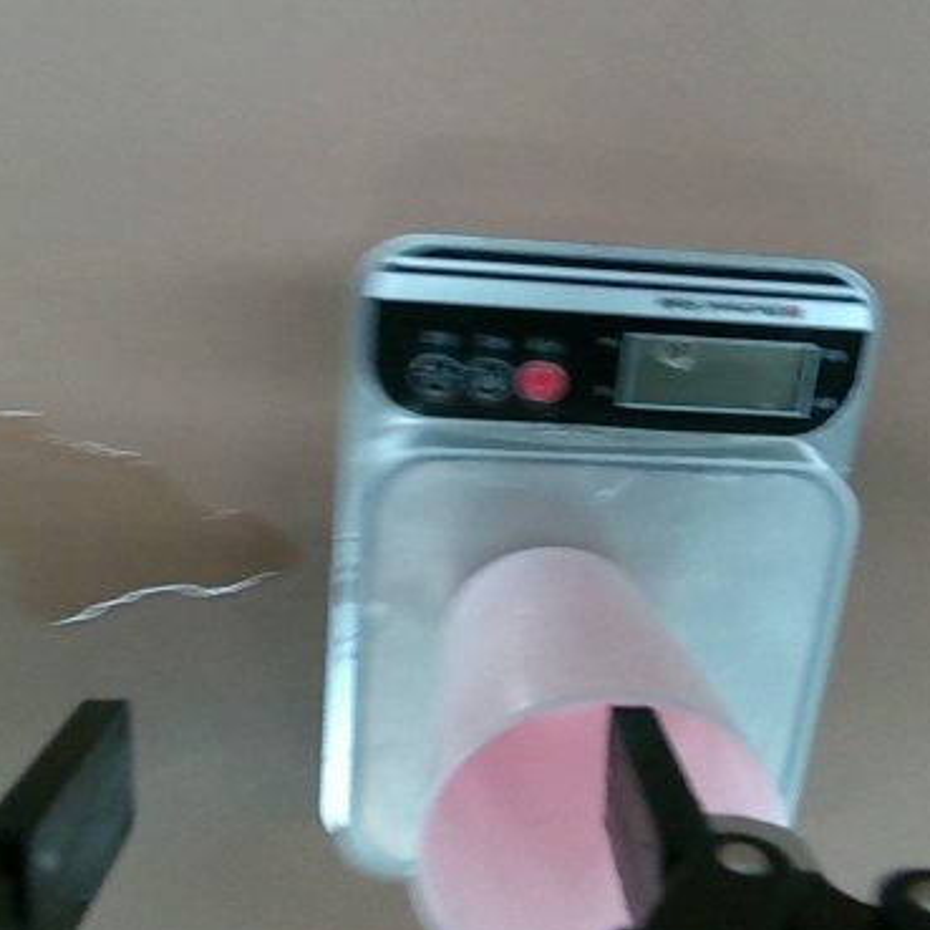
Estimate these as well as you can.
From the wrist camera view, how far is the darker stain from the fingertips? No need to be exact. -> 17 cm from the fingertips.
